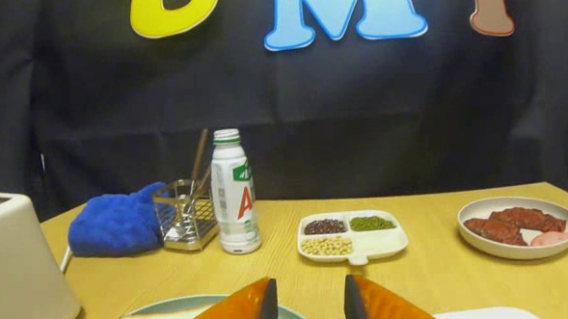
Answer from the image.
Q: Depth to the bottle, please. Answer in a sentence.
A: The bottle is at a depth of 46.5 cm.
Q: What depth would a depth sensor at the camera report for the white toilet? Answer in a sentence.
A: I can't answer that: there isn't a white toilet in the photo.
